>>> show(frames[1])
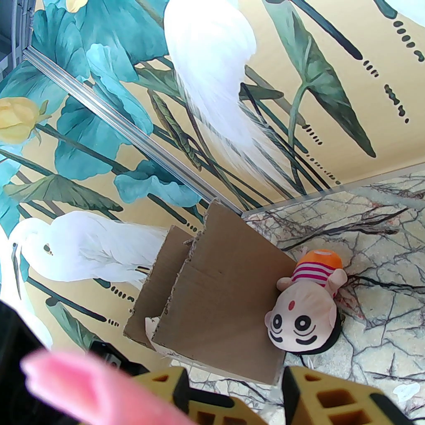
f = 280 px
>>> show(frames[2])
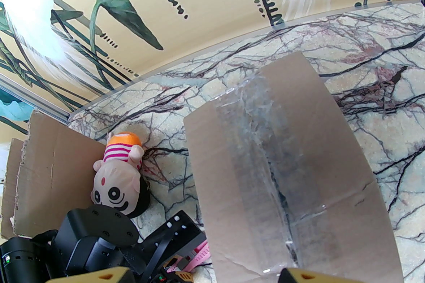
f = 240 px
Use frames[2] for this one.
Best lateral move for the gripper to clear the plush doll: right.
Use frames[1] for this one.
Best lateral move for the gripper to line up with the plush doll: right.
